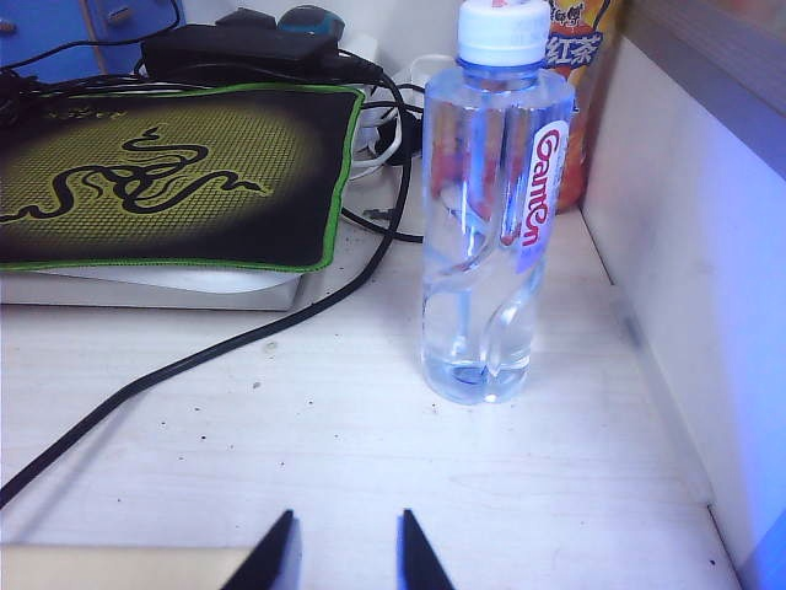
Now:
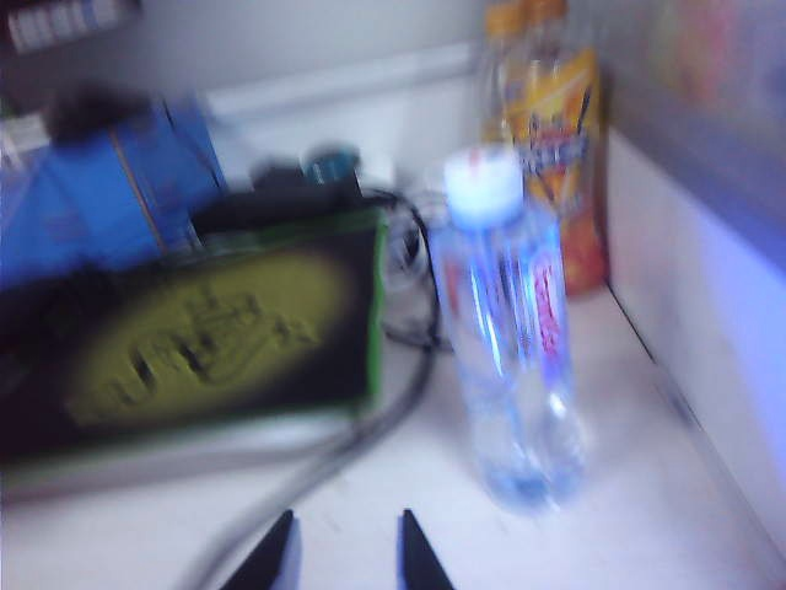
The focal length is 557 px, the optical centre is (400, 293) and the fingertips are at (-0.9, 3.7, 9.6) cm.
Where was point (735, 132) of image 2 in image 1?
[773, 39]
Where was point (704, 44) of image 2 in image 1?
out of view
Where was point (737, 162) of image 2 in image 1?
[770, 72]
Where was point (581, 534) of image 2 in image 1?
[512, 430]
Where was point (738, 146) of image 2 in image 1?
[776, 55]
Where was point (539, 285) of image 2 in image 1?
[541, 158]
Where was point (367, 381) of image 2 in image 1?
[322, 246]
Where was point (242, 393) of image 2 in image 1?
[173, 231]
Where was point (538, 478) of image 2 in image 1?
[480, 368]
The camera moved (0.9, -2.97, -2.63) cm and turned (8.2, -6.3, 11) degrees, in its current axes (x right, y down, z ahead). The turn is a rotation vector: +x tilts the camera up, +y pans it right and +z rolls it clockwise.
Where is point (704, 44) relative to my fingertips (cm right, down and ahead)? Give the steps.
Match in image 1: out of view, so can't triangulate
Depth ≈ 25.2 cm
Right of the camera = (x - centre x) * depth / focal length = (704 - 400) * 25.2 / 557 = 13.8 cm
Down from the camera = (y - centre y) * depth / focal length = (44 - 293) * 25.2 / 557 = -11.3 cm
Offset = (right, down, depth) - fingertips = (13.8, -11.3, 25.2) - (-0.9, 3.7, 9.6) = (14.7, -15.0, 15.6) cm
Between the fingers? no
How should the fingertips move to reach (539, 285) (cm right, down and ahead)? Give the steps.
Match in image 1: (541, 158)
Lens distortion: small
Without the rotation = (541, 158) rotated by (-8.2, 6.3, -11) degrees = (582, 207)
Parallax in y = 207 - 285 = -78 px
Pixels from centre = 207 - 293 = -86 px
Depth = (focal length * move down - pixels from centre * move ahead) / parallax = (557 * (-2.97) - (-86) * (-2.63)) / (-78) = (-1654.29 - 226.18) / (-78) = -1880.47 / (-78) = 24.1 cm
Right of the camera = (x - centre x) * depth / focal length = (539 - 400) * 24.1 / 557 = 6.0 cm
Down from the camera = (y - centre y) * depth / focal length = (285 - 293) * 24.1 / 557 = -0.3 cm
Offset = (right, down, depth) - fingertips = (6.0, -0.3, 24.1) - (-0.9, 3.7, 9.6) = (6.9, -4.0, 14.5) cm
Between the fingers? no
